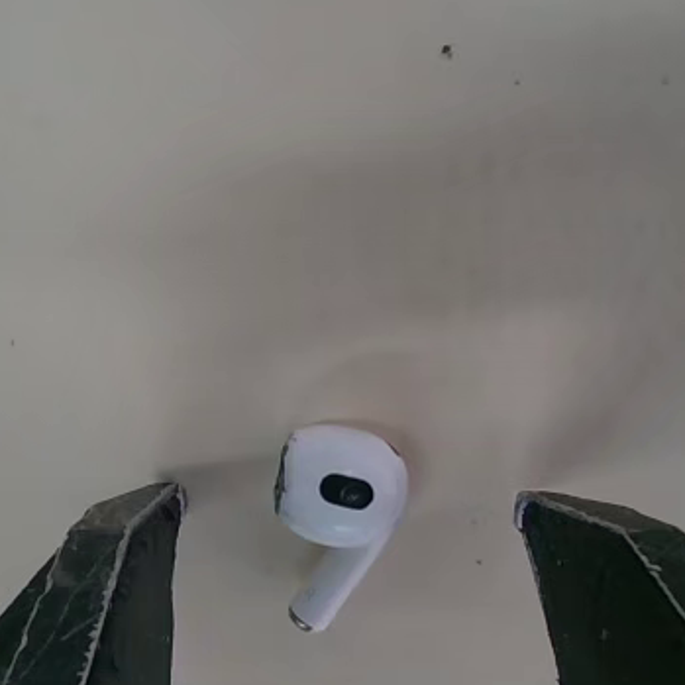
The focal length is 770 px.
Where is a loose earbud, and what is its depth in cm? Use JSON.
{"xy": [342, 485], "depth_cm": 10.2}
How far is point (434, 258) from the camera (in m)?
0.093
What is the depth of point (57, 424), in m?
0.105
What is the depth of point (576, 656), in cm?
8.8
